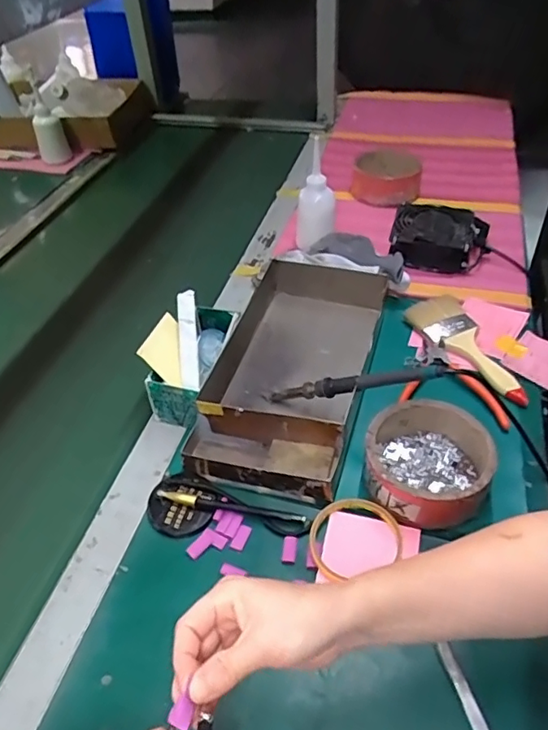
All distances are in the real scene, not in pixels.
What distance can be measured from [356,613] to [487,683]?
0.196m

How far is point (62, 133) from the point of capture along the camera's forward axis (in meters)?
1.130

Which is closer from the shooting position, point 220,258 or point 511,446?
point 511,446

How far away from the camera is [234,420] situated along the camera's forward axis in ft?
1.900

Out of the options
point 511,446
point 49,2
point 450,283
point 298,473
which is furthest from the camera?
point 450,283

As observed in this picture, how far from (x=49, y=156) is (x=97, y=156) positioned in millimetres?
99

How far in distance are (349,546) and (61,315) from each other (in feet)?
1.626

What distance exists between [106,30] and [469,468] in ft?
4.056

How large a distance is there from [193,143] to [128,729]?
3.859ft

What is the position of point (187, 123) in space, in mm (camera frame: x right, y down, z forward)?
(-202, -562, 1287)

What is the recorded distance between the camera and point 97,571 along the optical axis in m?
0.517

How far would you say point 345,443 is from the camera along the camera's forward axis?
0.551 meters

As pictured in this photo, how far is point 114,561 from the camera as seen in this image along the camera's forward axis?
1.711ft

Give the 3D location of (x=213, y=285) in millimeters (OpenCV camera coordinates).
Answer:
(-107, -141, 979)

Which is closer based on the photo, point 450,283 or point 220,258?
point 450,283

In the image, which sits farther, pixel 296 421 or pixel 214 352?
pixel 214 352

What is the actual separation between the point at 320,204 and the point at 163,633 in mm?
632

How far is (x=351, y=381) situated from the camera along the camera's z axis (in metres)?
0.589

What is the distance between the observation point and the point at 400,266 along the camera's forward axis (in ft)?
2.552

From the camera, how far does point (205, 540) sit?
1.734 ft

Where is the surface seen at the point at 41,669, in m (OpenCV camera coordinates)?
(-0.193, 0.252, 0.457)

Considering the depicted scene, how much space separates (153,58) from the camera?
1.273 meters

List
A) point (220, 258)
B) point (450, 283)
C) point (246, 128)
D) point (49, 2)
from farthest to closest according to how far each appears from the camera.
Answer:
1. point (246, 128)
2. point (220, 258)
3. point (450, 283)
4. point (49, 2)
